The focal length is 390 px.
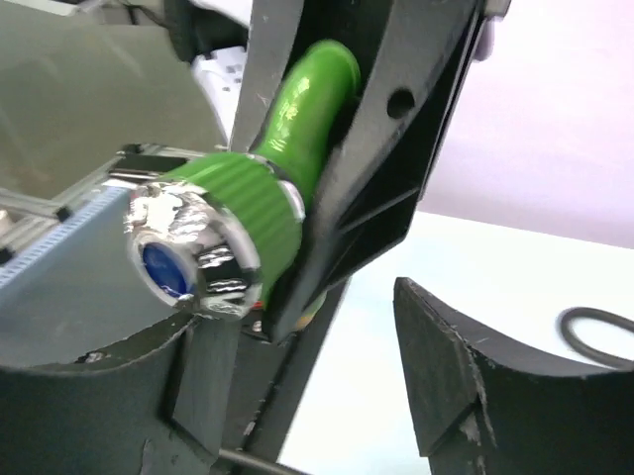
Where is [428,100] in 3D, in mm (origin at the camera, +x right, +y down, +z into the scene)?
(36, -47, 128)

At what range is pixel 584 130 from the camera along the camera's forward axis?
0.596 metres

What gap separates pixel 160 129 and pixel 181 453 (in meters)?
1.831

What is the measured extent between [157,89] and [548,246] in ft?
5.191

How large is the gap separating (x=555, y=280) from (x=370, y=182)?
0.551 metres

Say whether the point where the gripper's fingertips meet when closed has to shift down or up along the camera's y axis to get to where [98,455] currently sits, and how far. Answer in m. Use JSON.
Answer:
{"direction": "down", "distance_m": 0.016}

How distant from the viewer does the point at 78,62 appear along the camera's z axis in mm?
1596

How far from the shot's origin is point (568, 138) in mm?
611

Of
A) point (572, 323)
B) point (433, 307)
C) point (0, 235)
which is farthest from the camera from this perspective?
point (0, 235)

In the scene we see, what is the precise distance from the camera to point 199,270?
0.085 m

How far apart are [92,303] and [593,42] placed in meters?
0.802

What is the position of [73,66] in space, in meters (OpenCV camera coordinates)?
(-1.038, -0.728, 1.606)

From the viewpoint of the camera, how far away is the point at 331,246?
12.7 centimetres

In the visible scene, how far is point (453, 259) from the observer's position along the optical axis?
62.2 cm

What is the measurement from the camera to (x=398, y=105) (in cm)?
12.0

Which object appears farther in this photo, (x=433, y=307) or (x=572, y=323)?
(x=572, y=323)

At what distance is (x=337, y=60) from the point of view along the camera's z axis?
0.120 meters

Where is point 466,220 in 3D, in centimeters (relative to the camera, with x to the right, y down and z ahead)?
(26.2, -3.6, 69.9)

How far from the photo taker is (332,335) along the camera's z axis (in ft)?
1.697

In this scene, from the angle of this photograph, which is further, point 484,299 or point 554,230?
point 554,230

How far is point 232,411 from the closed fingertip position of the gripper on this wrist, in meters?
0.352

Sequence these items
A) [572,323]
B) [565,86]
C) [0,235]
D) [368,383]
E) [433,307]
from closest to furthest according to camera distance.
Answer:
[433,307]
[368,383]
[572,323]
[565,86]
[0,235]

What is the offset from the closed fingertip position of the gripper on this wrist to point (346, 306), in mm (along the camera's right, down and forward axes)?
(37, 78, 406)

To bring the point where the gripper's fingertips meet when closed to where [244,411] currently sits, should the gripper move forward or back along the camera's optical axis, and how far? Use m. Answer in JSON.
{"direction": "forward", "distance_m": 0.288}

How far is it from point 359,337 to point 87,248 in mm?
489

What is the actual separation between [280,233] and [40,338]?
57.8 cm

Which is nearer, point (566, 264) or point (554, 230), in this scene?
point (566, 264)
